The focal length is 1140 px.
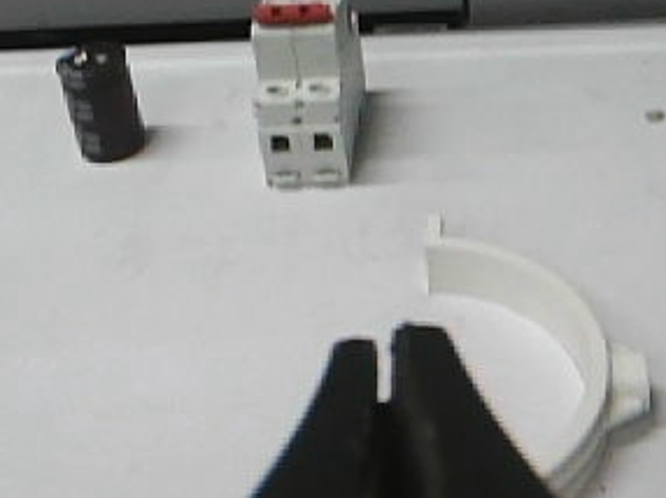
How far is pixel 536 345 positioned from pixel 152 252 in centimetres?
15.8

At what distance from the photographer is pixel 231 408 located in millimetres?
387

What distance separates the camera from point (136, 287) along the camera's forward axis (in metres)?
0.443

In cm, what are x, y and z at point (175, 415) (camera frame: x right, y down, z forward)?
(-5.1, 5.3, 38.7)

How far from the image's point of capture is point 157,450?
37.6 cm

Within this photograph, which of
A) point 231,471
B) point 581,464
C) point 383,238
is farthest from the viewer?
point 383,238

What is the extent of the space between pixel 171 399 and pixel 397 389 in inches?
11.72

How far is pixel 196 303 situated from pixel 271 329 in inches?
1.33

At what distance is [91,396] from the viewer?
1.307 feet

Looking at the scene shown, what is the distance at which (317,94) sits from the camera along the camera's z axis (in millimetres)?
463

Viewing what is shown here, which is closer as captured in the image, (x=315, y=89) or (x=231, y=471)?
(x=231, y=471)

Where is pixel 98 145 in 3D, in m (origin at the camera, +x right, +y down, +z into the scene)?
(-0.103, -0.046, 0.508)

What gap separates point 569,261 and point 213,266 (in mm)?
136

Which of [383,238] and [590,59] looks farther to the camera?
[590,59]

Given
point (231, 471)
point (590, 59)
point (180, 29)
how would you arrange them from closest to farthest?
point (231, 471) < point (590, 59) < point (180, 29)

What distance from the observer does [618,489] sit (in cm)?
34.0

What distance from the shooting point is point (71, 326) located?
42.8 cm

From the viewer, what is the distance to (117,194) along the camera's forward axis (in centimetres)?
49.5

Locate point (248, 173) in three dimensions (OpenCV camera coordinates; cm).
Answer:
(-3.7, -3.3, 49.7)

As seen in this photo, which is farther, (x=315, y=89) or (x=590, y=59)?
(x=590, y=59)

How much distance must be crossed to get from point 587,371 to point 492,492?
0.289 m

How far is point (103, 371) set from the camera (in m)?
0.408

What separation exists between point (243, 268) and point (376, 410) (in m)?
0.347
